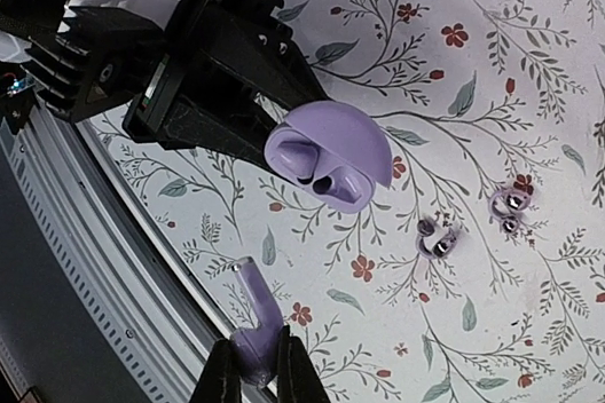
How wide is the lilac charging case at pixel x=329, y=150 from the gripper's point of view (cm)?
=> 4.3 cm
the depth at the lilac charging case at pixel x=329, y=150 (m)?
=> 0.132 m
